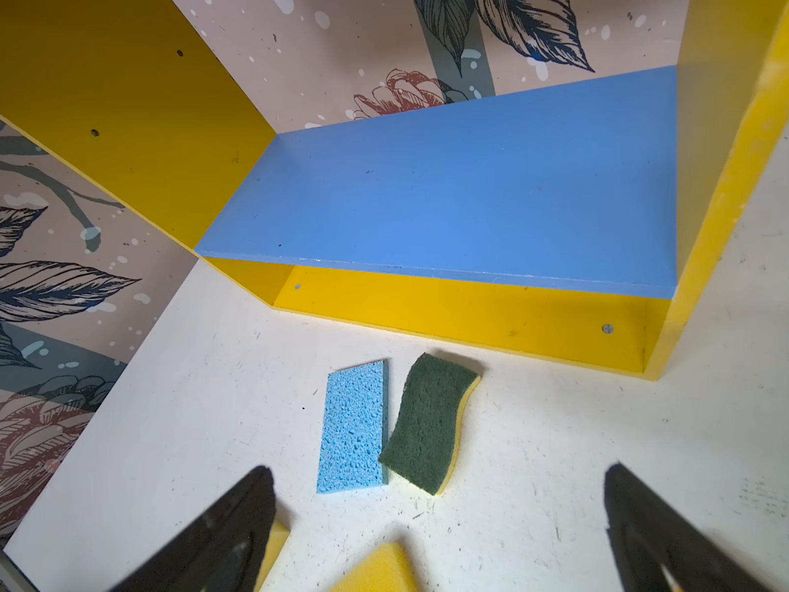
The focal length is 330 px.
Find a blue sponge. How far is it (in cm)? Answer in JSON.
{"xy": [353, 420], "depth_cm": 36.1}
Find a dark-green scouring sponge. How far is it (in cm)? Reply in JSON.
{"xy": [419, 453], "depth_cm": 31.1}
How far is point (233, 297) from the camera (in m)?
0.576
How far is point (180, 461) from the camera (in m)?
0.437
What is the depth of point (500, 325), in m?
0.359
